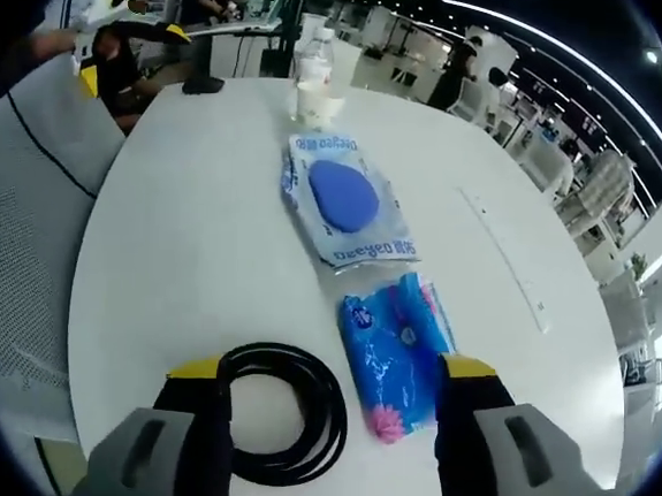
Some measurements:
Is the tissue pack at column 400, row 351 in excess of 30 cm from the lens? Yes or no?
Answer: no
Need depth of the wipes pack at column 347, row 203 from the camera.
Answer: It's about 26.3 cm away.
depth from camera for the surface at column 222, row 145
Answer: The camera is 29.8 cm from the surface at column 222, row 145.
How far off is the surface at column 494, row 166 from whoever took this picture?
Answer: The depth is 56.3 cm.
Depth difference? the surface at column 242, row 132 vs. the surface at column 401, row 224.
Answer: 6.3 cm more distance.
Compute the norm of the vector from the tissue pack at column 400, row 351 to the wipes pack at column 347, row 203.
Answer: Somewhere around 16.2 cm.
